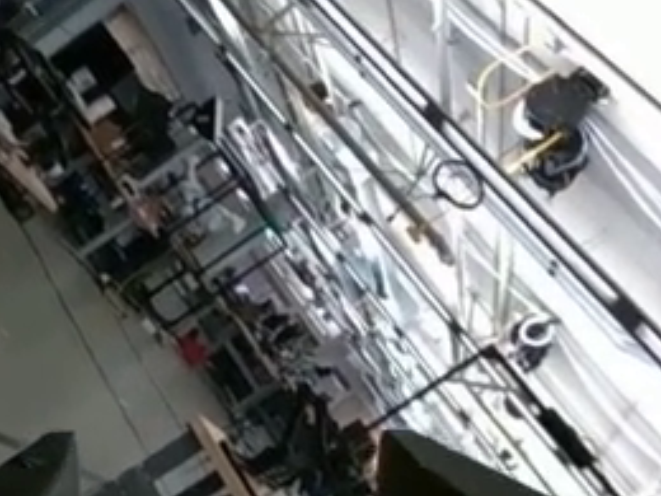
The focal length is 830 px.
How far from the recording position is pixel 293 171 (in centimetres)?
553.1

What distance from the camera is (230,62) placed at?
5.514m

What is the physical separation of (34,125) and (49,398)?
1567 millimetres

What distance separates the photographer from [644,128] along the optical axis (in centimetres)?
414.0

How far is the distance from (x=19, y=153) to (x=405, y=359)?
309.7cm

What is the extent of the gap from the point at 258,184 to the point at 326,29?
1036 millimetres

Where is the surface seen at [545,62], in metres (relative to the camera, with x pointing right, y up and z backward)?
(1.014, 0.901, -4.473)

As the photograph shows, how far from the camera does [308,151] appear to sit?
5544 mm

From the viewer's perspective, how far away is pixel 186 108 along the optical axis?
5298 mm

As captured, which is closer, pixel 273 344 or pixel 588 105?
pixel 588 105

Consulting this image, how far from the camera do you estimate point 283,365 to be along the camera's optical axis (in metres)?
5.250

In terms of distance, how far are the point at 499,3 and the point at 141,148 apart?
214.7 cm

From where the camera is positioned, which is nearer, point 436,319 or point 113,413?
point 113,413

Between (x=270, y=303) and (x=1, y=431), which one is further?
(x=270, y=303)

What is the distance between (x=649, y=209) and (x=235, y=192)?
236.5 cm

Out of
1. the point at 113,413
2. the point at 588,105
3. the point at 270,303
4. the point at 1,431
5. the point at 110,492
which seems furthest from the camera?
the point at 270,303

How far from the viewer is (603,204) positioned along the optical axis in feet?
15.190

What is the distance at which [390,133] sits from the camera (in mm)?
5503

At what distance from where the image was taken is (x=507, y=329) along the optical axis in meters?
5.213

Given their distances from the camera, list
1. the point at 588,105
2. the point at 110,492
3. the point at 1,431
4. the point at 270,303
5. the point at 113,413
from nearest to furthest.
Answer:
1. the point at 110,492
2. the point at 1,431
3. the point at 588,105
4. the point at 113,413
5. the point at 270,303

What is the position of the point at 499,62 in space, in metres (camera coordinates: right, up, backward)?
(0.846, 0.963, -4.725)

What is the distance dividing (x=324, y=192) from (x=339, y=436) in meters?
2.549

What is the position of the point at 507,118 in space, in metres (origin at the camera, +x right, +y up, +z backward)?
(0.914, 0.689, -4.854)
